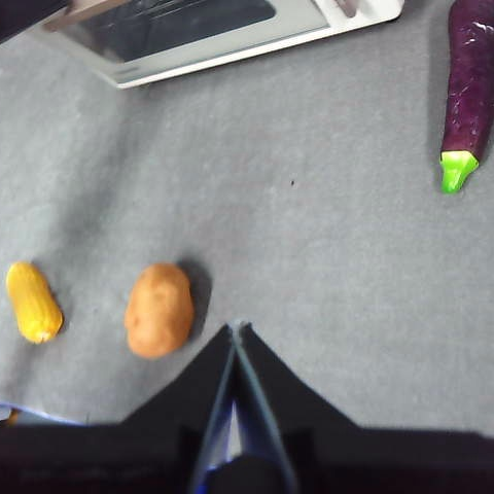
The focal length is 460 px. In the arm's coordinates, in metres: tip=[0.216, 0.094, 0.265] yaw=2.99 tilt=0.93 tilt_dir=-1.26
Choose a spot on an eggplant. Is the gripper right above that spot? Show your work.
Eggplant: pixel (470, 83)
Spot straight below the gripper: (420, 411)
Offset right in the picture ≈ 0.080 m
Offset up in the picture ≈ 0.222 m
Picture right, in the arm's axes = (cos(yaw), sin(yaw)) = (cos(2.99), sin(2.99)) = (-0.989, 0.151)
Picture up, in the arm's axes = (-sin(yaw), cos(yaw)) = (-0.151, -0.989)
Move = offset right × picture right + offset up × picture up = 0.080 × (-0.989, 0.151) + 0.222 × (-0.151, -0.989) = (-0.113, -0.207) m
New position = tip + move = (0.216, 0.094) + (-0.113, -0.207) = (0.103, -0.113) m
Distance to move = √((-0.113)² + (-0.207)²) = 0.236 m
Lined up (within 0.02 m)? 0.236 ≥ 0.02, so no
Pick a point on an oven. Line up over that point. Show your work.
Oven: pixel (212, 25)
Spot straight below the gripper: (420, 411)
Offset right in the picture ≈ -0.123 m
Offset up in the picture ≈ 0.357 m
Picture right, in the arm's axes = (cos(yaw), sin(yaw)) = (cos(2.99), sin(2.99)) = (-0.989, 0.151)
Picture up, in the arm's axes = (-sin(yaw), cos(yaw)) = (-0.151, -0.989)
Move = offset right × picture right + offset up × picture up = -0.123 × (-0.989, 0.151) + 0.357 × (-0.151, -0.989) = (0.068, -0.372) m
New position = tip + move = (0.216, 0.094) + (0.068, -0.372) = (0.284, -0.278) m
Distance to move = √(0.068² + (-0.372)²) = 0.378 m
Lined up before the move (within 0.02 m)? 0.378 ≥ 0.02, so no
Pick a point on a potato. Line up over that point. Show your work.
Potato: pixel (157, 310)
Spot straight below the gripper: (420, 411)
Offset right in the picture ≈ -0.207 m
Offset up in the picture ≈ 0.091 m
Picture right, in the arm's axes = (cos(yaw), sin(yaw)) = (cos(2.99), sin(2.99)) = (-0.989, 0.151)
Picture up, in the arm's axes = (-sin(yaw), cos(yaw)) = (-0.151, -0.989)
Move = offset right × picture right + offset up × picture up = -0.207 × (-0.989, 0.151) + 0.091 × (-0.151, -0.989) = (0.191, -0.121) m
New position = tip + move = (0.216, 0.094) + (0.191, -0.121) = (0.407, -0.027) m
Distance to move = √(0.191² + (-0.121)²) = 0.226 m
Lined up before the move (within 0.02 m)? 0.226 ≥ 0.02, so no
